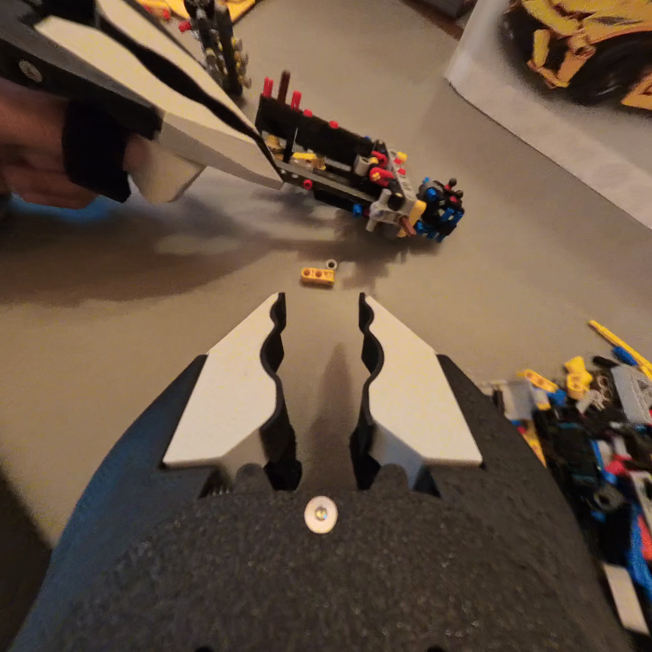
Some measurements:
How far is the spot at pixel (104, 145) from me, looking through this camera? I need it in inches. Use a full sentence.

Along the camera's viewing axis, the spot at pixel (104, 145) is 4.8 inches out.

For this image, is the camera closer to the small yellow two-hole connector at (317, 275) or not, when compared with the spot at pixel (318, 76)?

Yes

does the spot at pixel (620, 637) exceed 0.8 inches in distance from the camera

Yes

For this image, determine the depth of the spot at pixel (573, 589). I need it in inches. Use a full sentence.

The spot at pixel (573, 589) appears at a camera distance of 1.7 inches.

